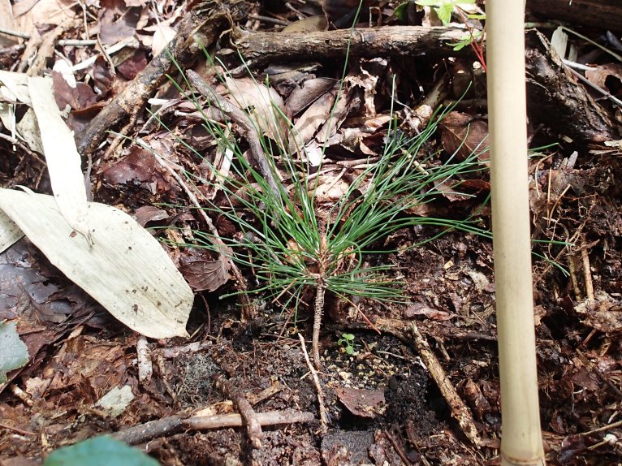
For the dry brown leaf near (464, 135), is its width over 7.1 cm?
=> no
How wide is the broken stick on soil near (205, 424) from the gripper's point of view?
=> From the image, the width of the broken stick on soil near (205, 424) is estimated at 0.7 cm.
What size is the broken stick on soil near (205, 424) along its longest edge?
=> Lengthwise, the broken stick on soil near (205, 424) comes in at around 11.1 cm.
